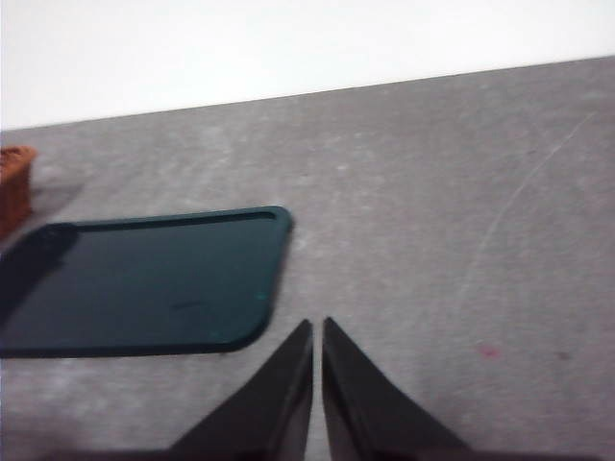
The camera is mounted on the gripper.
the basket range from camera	44.3 cm
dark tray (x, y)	(143, 287)
